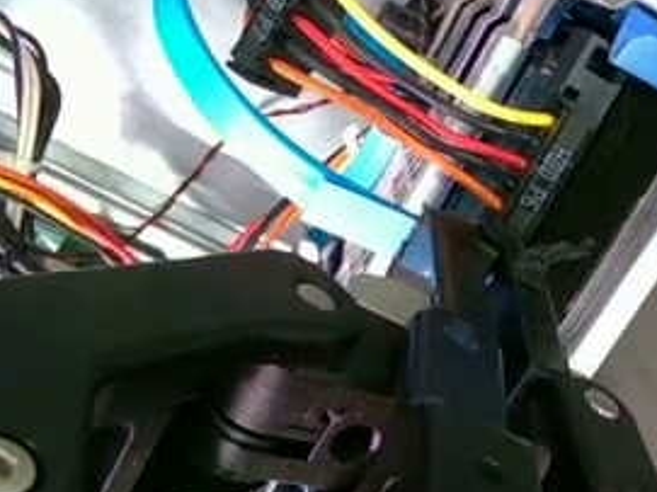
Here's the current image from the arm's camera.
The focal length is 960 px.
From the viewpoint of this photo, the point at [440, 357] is 11.2 cm away.
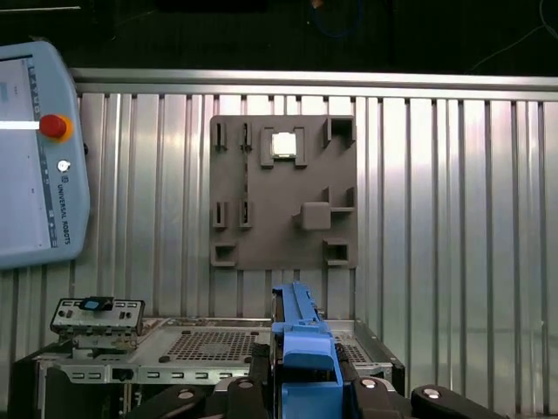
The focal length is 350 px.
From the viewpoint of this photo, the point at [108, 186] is 48.8 cm away.
